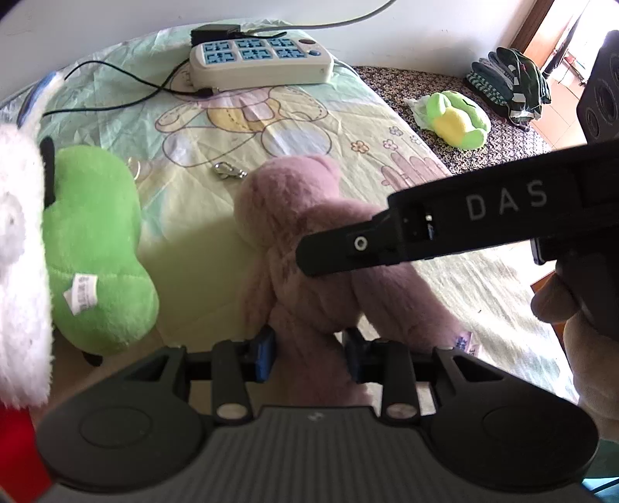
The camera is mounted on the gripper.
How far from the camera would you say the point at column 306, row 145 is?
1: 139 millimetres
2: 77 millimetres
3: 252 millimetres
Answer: 3: 252 millimetres
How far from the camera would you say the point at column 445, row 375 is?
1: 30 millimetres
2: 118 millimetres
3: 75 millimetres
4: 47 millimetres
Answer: 3: 75 millimetres
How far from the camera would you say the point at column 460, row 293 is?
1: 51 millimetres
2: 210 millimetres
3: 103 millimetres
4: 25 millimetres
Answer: 2: 210 millimetres
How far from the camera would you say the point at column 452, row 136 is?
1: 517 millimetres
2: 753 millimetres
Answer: 1: 517 millimetres
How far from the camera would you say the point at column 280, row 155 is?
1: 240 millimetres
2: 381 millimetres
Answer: 1: 240 millimetres
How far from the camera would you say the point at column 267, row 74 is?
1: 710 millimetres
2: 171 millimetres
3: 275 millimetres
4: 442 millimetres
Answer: 3: 275 millimetres
